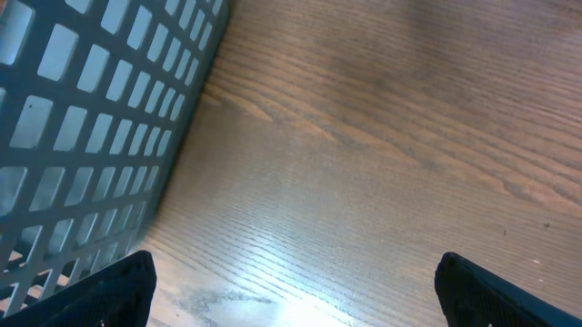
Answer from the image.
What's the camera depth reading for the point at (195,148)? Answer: about 0.335 m
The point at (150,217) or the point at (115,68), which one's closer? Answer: the point at (115,68)
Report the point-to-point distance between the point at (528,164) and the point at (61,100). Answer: about 0.379 m
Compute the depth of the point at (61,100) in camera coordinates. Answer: about 0.153 m
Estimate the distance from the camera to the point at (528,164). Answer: about 0.287 m
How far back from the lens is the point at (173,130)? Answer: about 0.295 m
